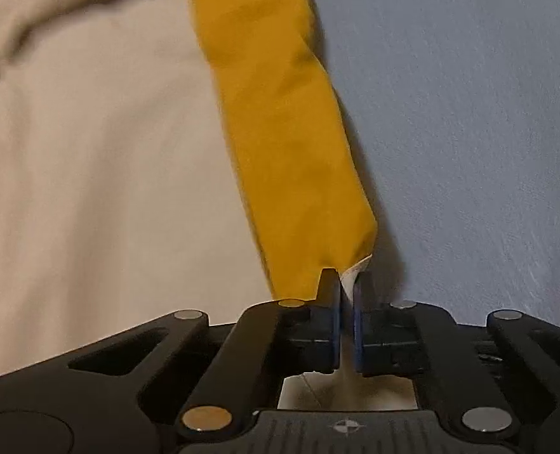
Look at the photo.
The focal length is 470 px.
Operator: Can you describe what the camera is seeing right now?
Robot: A piece of fabric with a broad cream area and a mustard-yellow band along its side lies on a plain blue-grey surface. The black gripper is at the bottom of the view, with its fingertips together at the fabric's edge. The cream cloth looks softly wrinkled toward the left.
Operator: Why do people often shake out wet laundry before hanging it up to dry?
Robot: Shaking it out loosens creases and helps it dry with fewer wrinkles.
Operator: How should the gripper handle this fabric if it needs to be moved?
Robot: Pinch the cloth firmly near its edge and lift it slowly so it doesn't slip or bunch up.
Operator: Which lies at the greater depth: the yellow side panel at 283,124 or the surface at 203,332?
Robot: the yellow side panel at 283,124
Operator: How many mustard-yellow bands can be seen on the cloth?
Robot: Just one.
